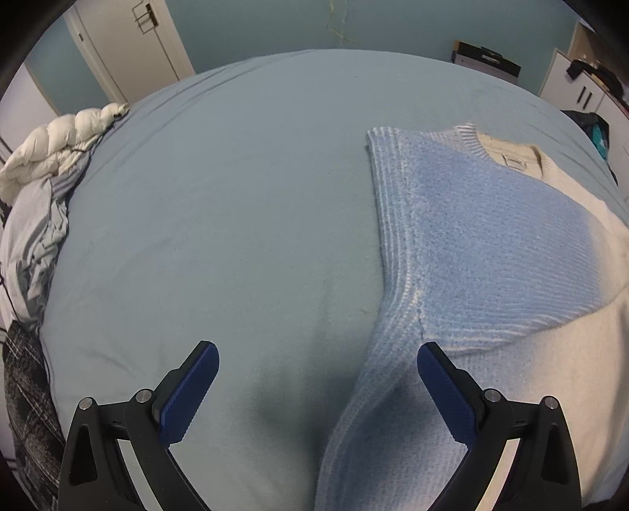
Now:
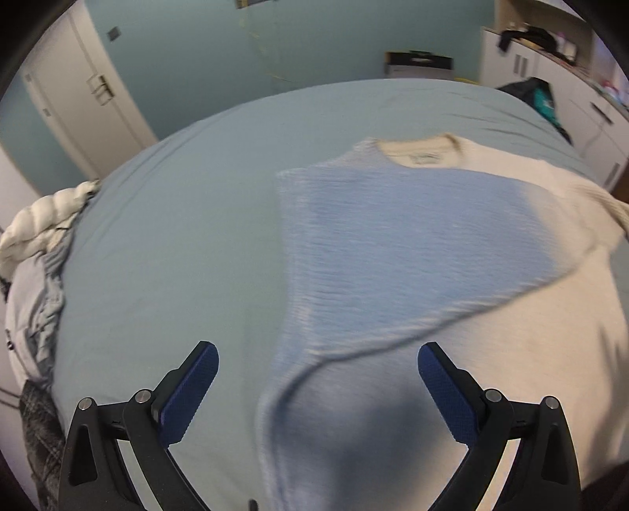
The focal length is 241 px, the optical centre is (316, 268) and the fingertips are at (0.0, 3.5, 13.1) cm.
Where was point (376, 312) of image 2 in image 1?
[480, 310]
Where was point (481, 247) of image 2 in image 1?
[557, 265]
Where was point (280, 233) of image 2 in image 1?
[380, 195]
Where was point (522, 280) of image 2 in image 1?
[581, 304]
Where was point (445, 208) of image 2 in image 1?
[533, 218]
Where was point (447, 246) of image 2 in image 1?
[533, 256]
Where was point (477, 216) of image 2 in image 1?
[555, 234]
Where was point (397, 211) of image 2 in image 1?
[496, 208]
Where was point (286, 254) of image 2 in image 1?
[387, 222]
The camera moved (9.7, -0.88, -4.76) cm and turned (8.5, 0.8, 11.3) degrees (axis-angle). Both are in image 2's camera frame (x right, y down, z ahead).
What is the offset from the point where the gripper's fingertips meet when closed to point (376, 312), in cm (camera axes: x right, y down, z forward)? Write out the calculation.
In image 1: (480, 310)
Lens distortion: too large to triangulate
Estimated depth ≈ 22.9 cm
Right of the camera ≈ 5.9 cm
Down from the camera ≈ 4.3 cm
Offset = (right, down, depth) - fingertips = (5.9, 4.3, 22.9) - (0.0, 3.5, 13.1) = (5.9, 0.8, 9.8) cm
Would the fingertips close on that exact spot? no
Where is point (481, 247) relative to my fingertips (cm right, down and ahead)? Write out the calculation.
In image 1: (557, 265)
Lens distortion: too large to triangulate
Estimated depth ≈ 23.7 cm
Right of the camera ≈ 19.7 cm
Down from the camera ≈ -2.6 cm
Offset = (right, down, depth) - fingertips = (19.7, -2.6, 23.7) - (0.0, 3.5, 13.1) = (19.7, -6.1, 10.6) cm
Would the fingertips close on that exact spot? no
